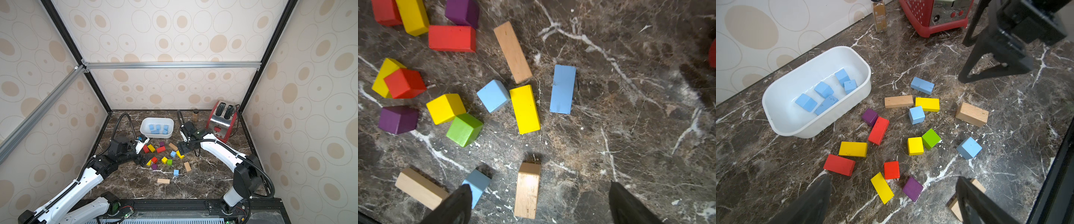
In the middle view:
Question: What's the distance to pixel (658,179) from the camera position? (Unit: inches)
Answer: 8.6 in

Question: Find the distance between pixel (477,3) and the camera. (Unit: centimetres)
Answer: 21.1 cm

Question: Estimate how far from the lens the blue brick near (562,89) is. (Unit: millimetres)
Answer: 200 mm

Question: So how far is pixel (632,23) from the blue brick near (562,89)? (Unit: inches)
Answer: 5.1 in

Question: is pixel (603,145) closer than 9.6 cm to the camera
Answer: no

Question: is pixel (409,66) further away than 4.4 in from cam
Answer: yes

